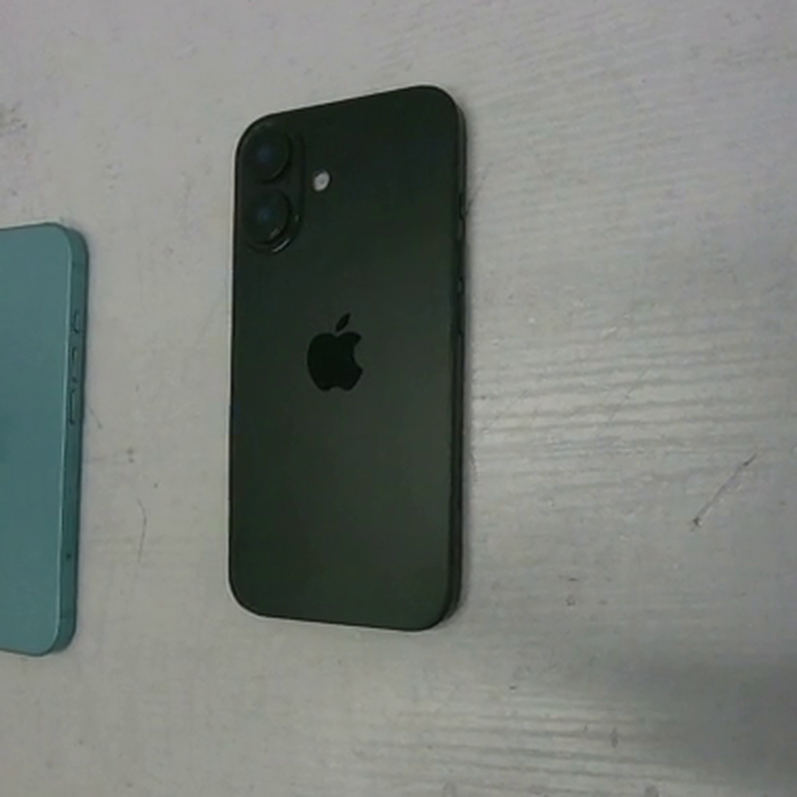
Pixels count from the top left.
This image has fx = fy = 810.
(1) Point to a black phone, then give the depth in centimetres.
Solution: [349, 355], 20 cm
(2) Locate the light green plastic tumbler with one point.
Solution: Not in this picture
